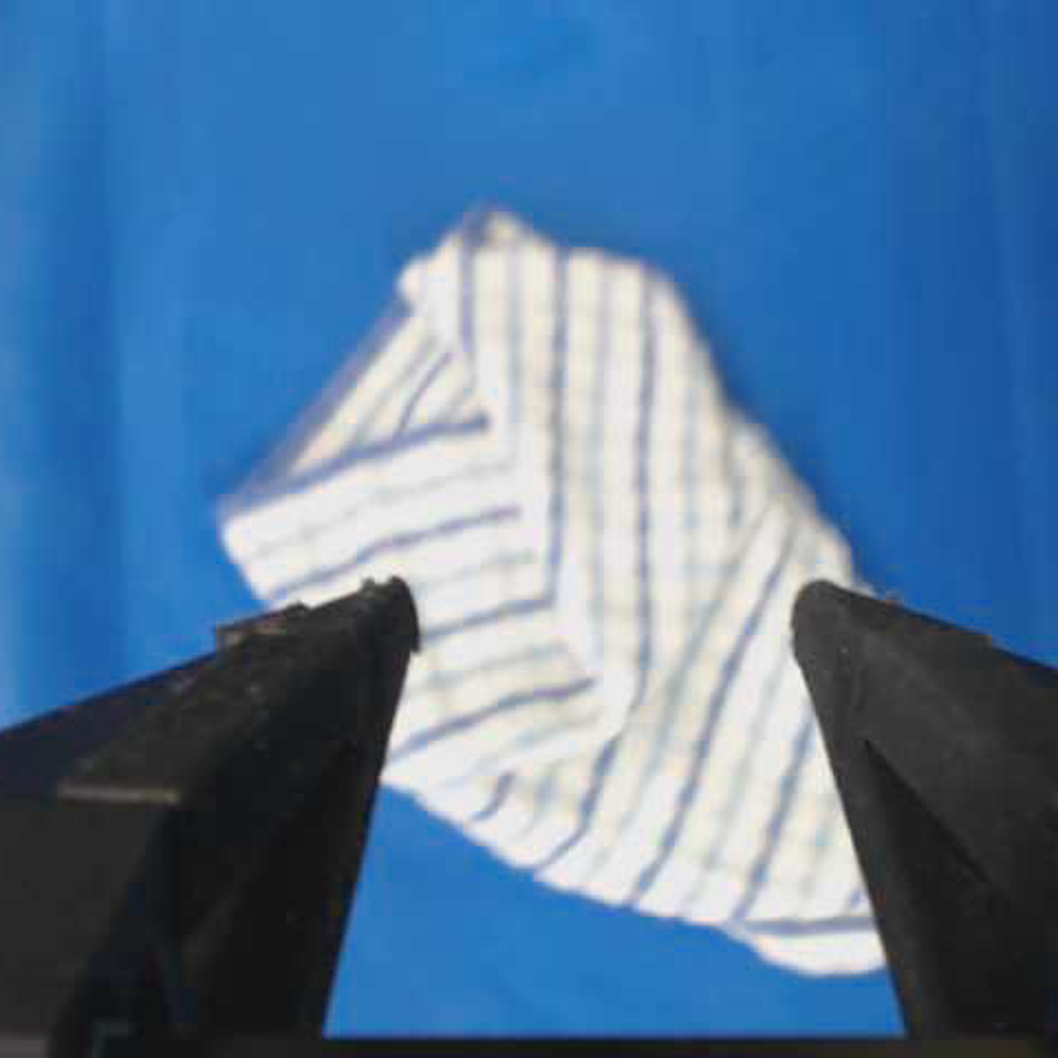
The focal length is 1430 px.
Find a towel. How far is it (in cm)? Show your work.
Position in the image: (527, 450)
Opposite edges: (381, 319), (833, 971)
Apparent size = sqrt((833 - 381)**2 + (971 - 319)**2) = 793 px
Physical size ~ 22.1 cm
Distance = focal length * physical size / apparent size = 1430 * 22.1 / 793 = 39.9 cm
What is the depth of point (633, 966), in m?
0.397
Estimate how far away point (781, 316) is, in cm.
42.8
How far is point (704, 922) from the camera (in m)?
0.386
